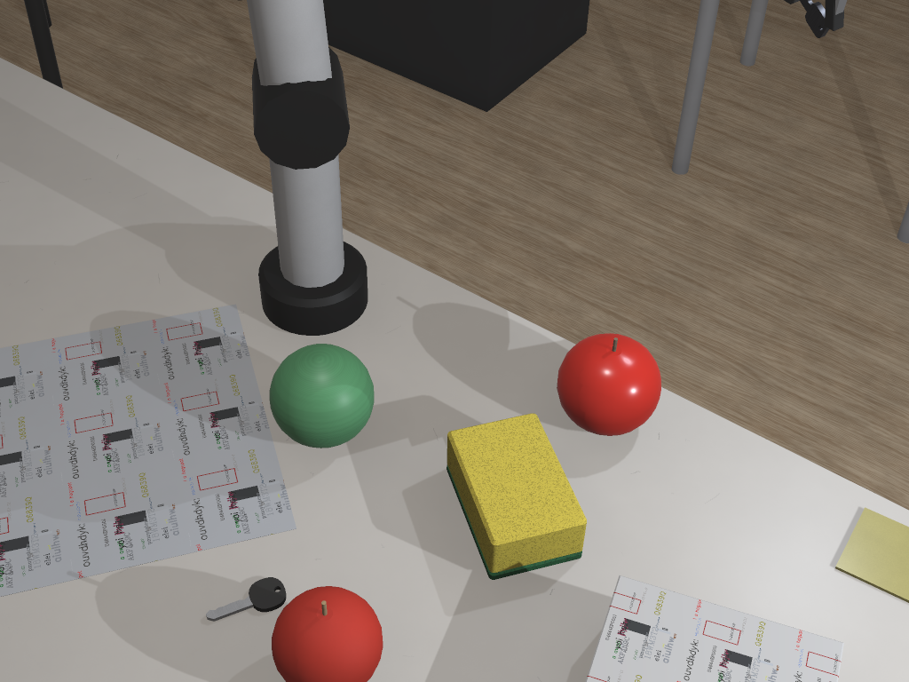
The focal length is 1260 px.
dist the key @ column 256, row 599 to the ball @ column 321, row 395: 5.0 in
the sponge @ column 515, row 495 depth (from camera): 29.4 in
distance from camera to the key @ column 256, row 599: 28.8 in
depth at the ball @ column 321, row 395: 30.4 in
